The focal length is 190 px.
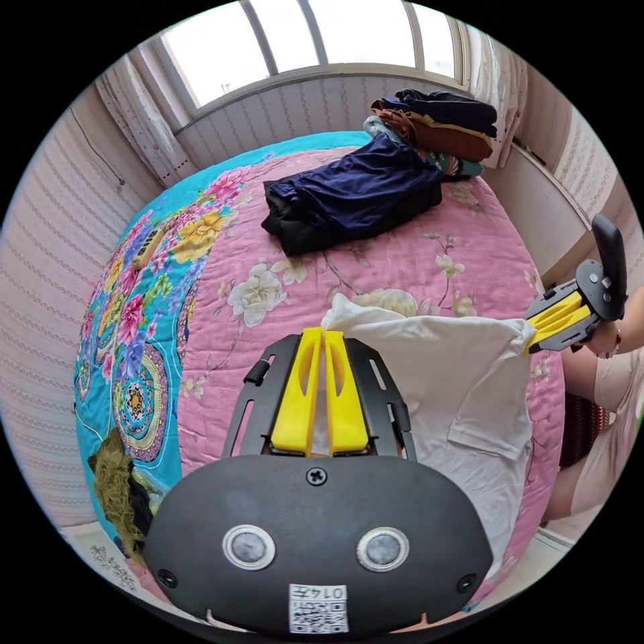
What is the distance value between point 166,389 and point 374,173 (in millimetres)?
823

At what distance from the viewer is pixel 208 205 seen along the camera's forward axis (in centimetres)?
64.2

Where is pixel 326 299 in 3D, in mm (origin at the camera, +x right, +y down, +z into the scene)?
(2, -59, 395)

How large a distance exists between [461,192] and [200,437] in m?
1.065

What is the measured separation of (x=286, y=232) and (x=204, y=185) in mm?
884

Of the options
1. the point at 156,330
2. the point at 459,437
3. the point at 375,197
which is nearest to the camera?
the point at 459,437

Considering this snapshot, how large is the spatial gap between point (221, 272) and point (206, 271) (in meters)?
0.066

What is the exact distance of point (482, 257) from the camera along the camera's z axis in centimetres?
36.8

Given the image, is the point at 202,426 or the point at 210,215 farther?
the point at 210,215

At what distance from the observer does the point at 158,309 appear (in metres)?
0.481

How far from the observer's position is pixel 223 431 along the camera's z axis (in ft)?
1.097

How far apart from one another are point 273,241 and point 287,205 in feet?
0.339

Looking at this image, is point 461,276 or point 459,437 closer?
point 459,437

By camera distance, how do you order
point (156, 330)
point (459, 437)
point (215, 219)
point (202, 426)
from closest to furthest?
point (459, 437) → point (202, 426) → point (156, 330) → point (215, 219)

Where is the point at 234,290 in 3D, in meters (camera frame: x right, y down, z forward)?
(-0.228, -0.092, 0.437)

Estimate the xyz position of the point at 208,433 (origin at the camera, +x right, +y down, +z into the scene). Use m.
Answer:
(-0.263, 0.238, 0.336)

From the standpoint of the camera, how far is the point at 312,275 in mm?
416

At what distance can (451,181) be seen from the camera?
1.584 feet

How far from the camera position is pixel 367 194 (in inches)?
15.45

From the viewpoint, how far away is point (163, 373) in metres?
0.408

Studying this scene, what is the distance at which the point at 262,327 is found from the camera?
39.2cm

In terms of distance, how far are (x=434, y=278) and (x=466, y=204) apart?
0.373 metres

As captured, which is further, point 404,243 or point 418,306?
point 404,243
